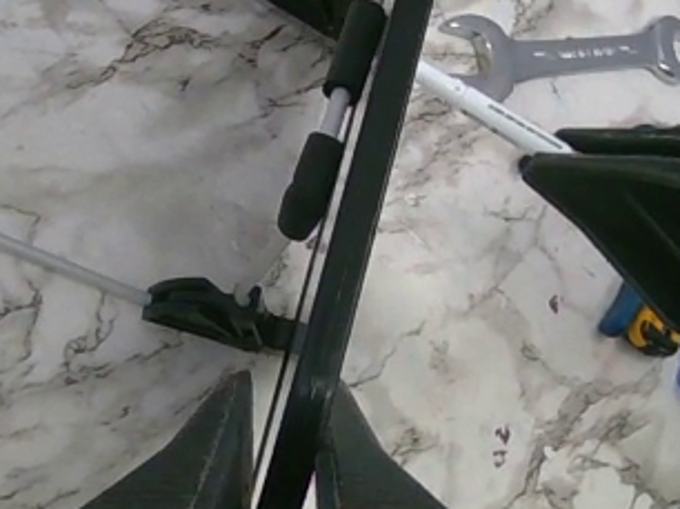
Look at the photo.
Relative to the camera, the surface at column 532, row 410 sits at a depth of forty-three centimetres.
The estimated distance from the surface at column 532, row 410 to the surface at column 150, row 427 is twenty centimetres.
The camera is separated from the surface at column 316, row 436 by twelve centimetres.
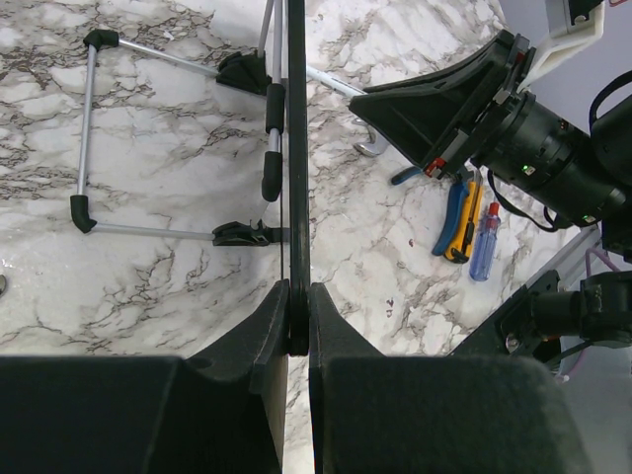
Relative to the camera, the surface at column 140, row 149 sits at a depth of thirty centimetres.
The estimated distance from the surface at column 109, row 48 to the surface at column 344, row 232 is twenty-five centimetres.
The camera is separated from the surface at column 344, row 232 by forty centimetres.
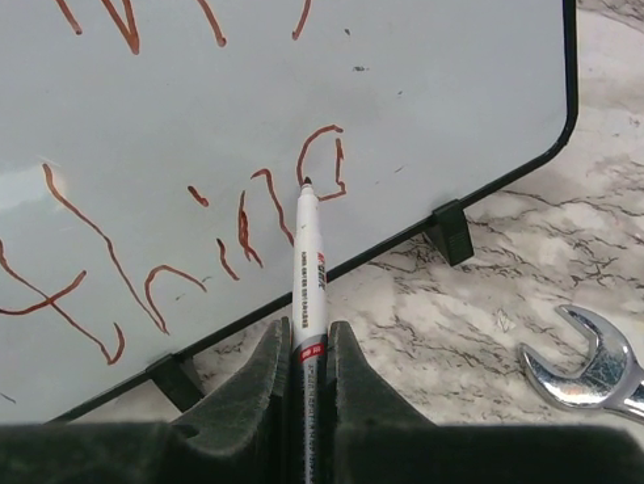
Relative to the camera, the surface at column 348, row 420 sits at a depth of eight centimetres.
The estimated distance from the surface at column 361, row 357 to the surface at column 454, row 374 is fourteen centimetres.
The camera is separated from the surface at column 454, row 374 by twenty-four centimetres.
